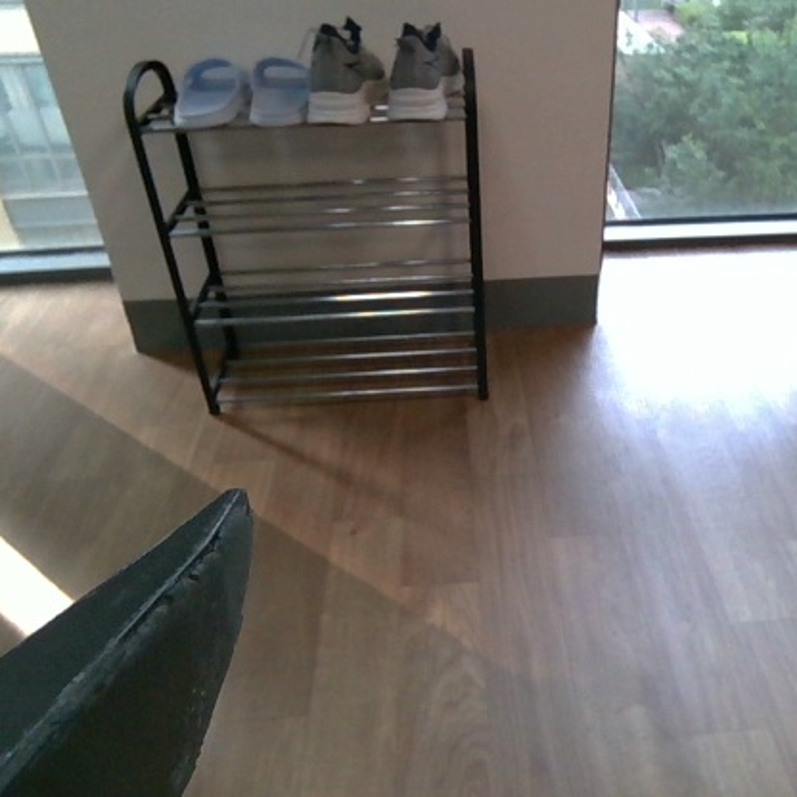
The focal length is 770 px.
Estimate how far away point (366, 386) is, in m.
1.372
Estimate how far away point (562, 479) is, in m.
1.174
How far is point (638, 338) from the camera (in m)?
1.512
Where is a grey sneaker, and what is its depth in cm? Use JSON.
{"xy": [347, 73], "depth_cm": 112.4}
